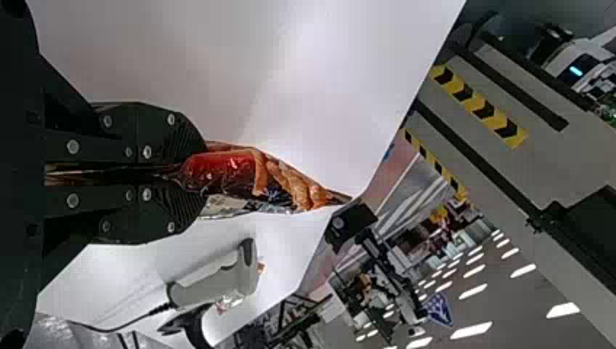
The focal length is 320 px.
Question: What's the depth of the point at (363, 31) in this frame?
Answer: 338mm

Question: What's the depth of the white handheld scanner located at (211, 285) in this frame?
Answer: 638mm

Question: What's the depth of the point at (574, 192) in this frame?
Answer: 1791mm

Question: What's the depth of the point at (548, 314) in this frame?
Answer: 4901mm

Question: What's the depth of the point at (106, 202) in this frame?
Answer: 148mm

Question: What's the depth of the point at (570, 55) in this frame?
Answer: 2425mm

